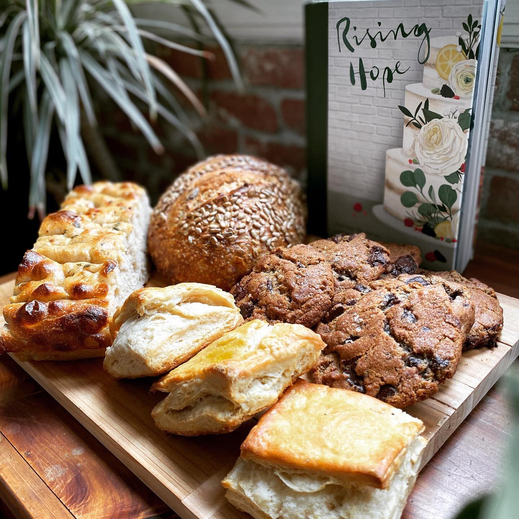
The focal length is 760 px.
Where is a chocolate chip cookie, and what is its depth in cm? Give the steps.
Pixel: (394, 339)
Endpoints: (310, 372), (474, 314)
Size in the image = sqrt((474 - 310)**2 + (372 - 314)**2) = 174 px
Actual size ~ 11.1 cm
Depth = focal length * actual size / size in the image = 760 * 11.1 / 174 = 48.5 cm
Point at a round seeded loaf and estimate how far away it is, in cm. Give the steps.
Pixel: (225, 220)
Endpoints: (151, 254), (298, 184)
Size in the image = sqrt((298 - 151)**2 + (254 - 184)**2) = 163 px
Actual size ~ 12.8 cm
Depth = focal length * actual size / size in the image = 760 * 12.8 / 163 = 59.7 cm
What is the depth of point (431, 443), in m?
0.458
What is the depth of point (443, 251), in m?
0.586
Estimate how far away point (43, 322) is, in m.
0.524
